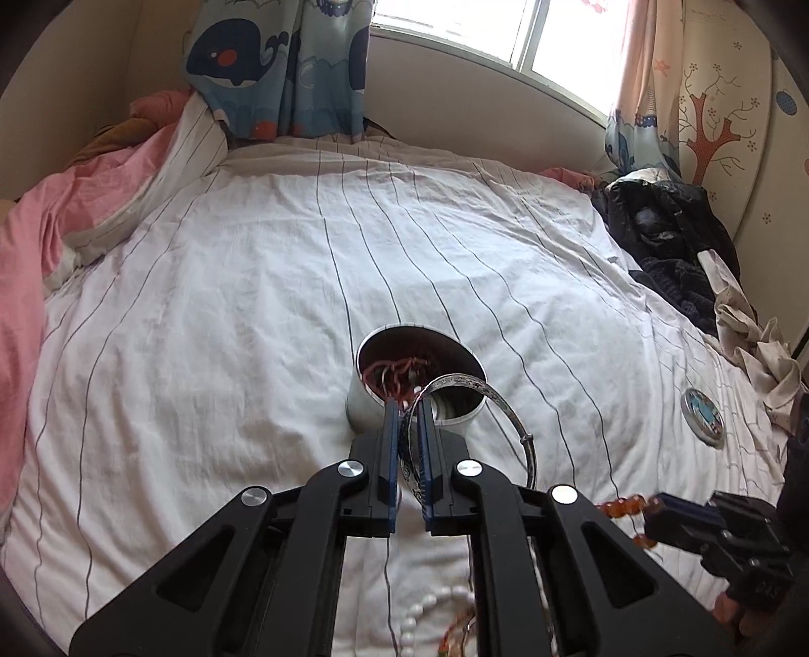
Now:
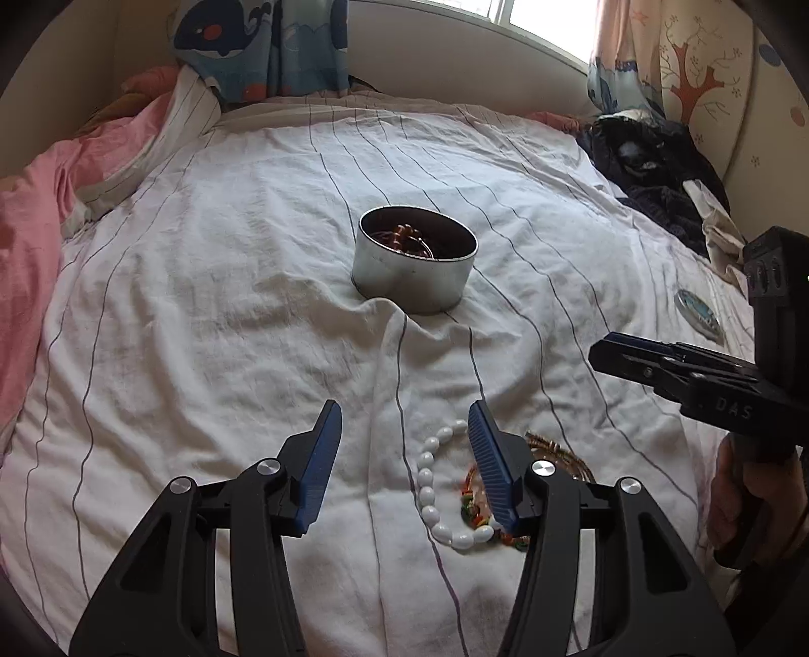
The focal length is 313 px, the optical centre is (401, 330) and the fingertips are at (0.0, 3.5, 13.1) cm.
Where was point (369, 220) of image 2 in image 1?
[368, 349]
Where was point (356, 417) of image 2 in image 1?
[346, 585]
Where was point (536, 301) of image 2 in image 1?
[539, 449]
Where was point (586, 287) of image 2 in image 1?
[594, 417]
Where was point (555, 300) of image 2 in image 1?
[560, 442]
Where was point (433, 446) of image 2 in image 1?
[417, 612]
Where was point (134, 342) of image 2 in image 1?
[120, 468]
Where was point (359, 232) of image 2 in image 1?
[356, 364]
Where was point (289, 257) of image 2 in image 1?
[278, 394]
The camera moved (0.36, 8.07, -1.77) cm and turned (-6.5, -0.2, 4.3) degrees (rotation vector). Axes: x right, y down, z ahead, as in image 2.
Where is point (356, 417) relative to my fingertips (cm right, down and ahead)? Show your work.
Same point in image 1: (346, 585)
Lens distortion: too large to triangulate
Depth ~ 15.8 cm
Right of the camera ~ -2.4 cm
Down from the camera ~ 4.5 cm
Offset = (right, down, depth) - fingertips = (-2.4, 4.5, 15.8) - (0.0, 3.5, 13.1) = (-2.4, 1.0, 2.7) cm
Would closing now pinch that exact spot? no
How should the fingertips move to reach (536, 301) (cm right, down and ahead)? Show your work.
Same point in image 1: (539, 449)
Lens distortion: too large to triangulate
Depth ~ 23.3 cm
Right of the camera ~ 10.7 cm
Down from the camera ~ -2.3 cm
Offset = (right, down, depth) - fingertips = (10.7, -2.3, 23.3) - (0.0, 3.5, 13.1) = (10.7, -5.8, 10.2) cm
Would closing now pinch that exact spot? no
